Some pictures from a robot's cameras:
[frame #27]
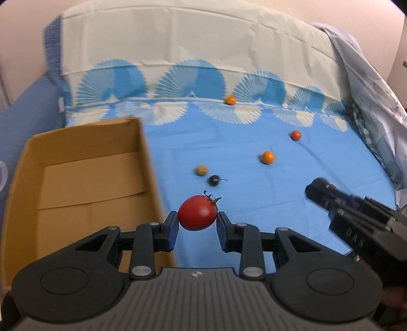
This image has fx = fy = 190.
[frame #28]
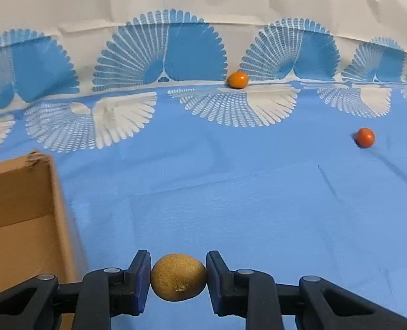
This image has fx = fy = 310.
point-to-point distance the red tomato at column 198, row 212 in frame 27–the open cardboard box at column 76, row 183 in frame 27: 0.351 meters
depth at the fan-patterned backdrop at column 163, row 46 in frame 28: 0.539 meters
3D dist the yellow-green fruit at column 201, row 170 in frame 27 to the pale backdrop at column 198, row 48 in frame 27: 0.431 meters
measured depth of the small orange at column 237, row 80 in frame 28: 0.603 meters
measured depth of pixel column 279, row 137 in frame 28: 0.523 meters
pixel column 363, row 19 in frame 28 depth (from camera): 0.614 meters
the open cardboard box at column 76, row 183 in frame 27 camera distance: 0.360 meters
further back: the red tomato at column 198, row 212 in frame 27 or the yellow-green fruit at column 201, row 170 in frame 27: the yellow-green fruit
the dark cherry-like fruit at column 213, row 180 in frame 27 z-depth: 0.438 meters
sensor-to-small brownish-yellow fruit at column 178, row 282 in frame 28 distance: 0.127 meters
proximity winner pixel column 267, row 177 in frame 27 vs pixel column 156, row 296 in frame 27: pixel column 156, row 296 in frame 27
